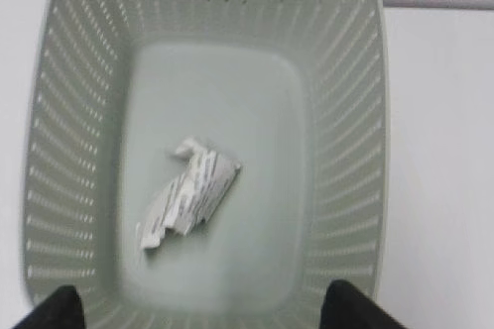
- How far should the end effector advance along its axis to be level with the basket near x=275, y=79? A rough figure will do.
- 20 cm
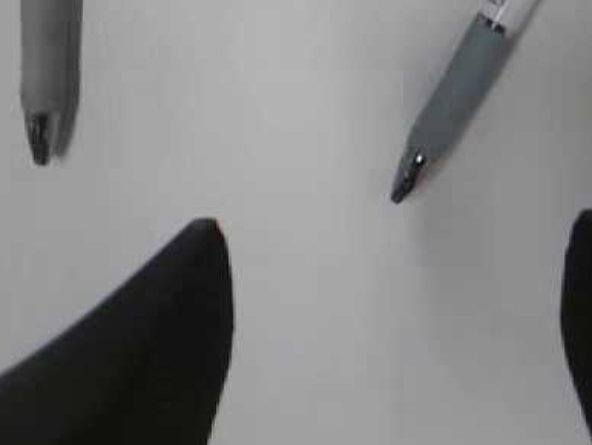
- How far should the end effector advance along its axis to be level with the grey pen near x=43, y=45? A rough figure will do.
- 9 cm
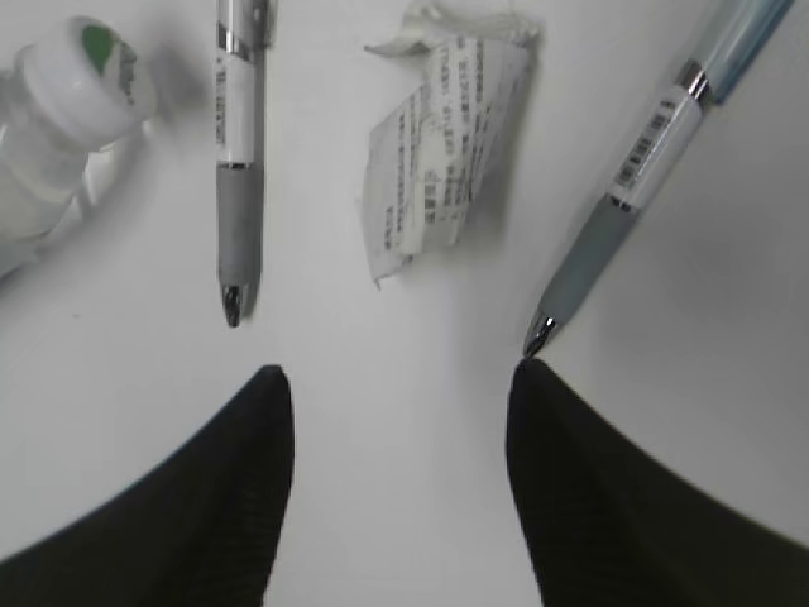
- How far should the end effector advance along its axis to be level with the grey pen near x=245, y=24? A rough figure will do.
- 10 cm
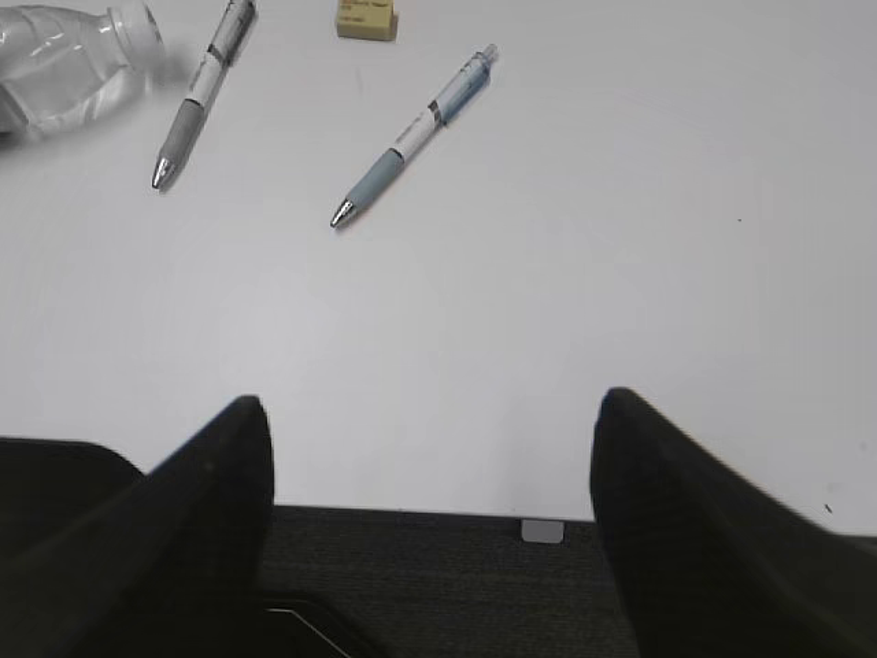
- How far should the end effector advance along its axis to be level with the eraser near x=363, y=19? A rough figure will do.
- 33 cm
